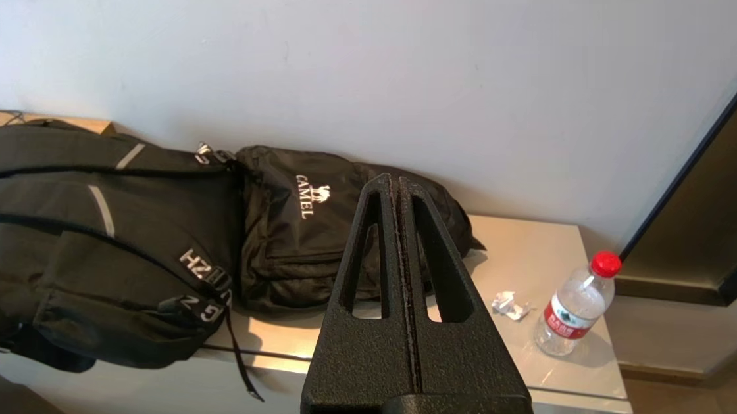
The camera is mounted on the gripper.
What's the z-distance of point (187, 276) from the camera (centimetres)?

The camera is 52.4 cm from point (187, 276).

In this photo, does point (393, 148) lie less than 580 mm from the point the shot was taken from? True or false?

False

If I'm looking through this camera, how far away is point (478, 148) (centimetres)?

It's roughly 73.6 cm from the lens.

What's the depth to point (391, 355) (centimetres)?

7.5 cm.

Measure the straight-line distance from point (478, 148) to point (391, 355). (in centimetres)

About 69.7 cm, straight-line.

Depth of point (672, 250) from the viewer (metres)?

Estimated at 0.895 m.

